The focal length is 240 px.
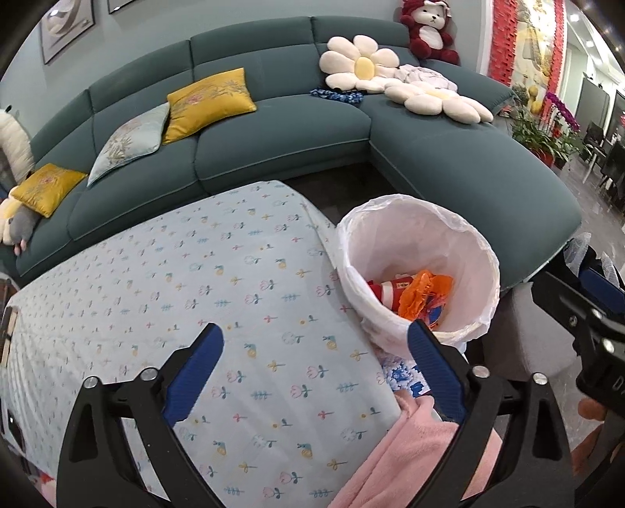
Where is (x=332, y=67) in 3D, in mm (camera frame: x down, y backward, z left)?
(-1018, -1021, -102)

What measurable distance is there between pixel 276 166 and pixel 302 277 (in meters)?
0.631

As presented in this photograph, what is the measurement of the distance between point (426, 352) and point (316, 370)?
193mm

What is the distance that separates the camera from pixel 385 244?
0.446 m

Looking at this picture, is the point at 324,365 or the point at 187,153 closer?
the point at 324,365

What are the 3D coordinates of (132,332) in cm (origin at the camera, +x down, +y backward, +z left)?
(12.3, -28.4, 28.3)

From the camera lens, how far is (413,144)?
2.207 feet

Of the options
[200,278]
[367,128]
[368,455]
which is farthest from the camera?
[367,128]

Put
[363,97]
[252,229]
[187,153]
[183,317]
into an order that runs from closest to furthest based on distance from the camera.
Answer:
[183,317]
[252,229]
[187,153]
[363,97]

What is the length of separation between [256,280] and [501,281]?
0.530 meters

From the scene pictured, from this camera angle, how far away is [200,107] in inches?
31.41

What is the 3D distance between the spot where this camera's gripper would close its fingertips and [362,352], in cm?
16.4

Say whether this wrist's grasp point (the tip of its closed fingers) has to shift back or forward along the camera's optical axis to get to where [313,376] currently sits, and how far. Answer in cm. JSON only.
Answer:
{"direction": "forward", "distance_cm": 11.8}

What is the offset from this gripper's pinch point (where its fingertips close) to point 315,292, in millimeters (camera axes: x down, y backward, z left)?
(15, -186, -2)

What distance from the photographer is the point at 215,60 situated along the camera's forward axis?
0.919m

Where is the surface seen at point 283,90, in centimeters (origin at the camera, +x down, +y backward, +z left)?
(-86.1, -105.3, 15.6)

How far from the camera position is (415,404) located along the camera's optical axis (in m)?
0.235

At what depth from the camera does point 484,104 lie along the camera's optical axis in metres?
0.884

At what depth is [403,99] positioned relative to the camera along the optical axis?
0.803m

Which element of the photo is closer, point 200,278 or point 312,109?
point 200,278

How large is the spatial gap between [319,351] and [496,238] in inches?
19.20

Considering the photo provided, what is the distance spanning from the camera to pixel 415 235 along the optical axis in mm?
428

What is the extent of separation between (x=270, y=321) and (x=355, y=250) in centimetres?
17.3

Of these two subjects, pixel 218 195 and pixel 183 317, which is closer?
pixel 183 317

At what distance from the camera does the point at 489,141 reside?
63.6 centimetres

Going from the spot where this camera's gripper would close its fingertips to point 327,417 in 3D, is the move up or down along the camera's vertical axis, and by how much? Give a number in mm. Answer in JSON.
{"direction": "down", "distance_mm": 142}

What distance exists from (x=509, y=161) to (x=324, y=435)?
0.910m
